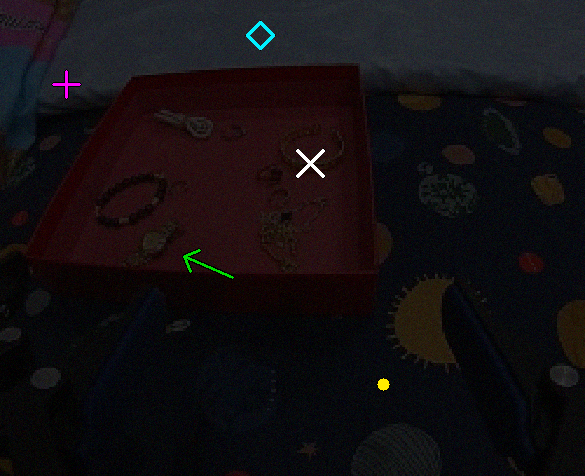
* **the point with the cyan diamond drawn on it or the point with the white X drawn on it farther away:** The point with the cyan diamond drawn on it
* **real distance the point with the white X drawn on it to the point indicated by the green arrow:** 5.1 inches
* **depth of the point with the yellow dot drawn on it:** 9.4 inches
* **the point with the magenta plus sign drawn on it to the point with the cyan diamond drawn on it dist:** 9.6 inches
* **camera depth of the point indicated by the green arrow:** 12.2 inches
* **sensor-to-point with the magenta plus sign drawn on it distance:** 16.8 inches
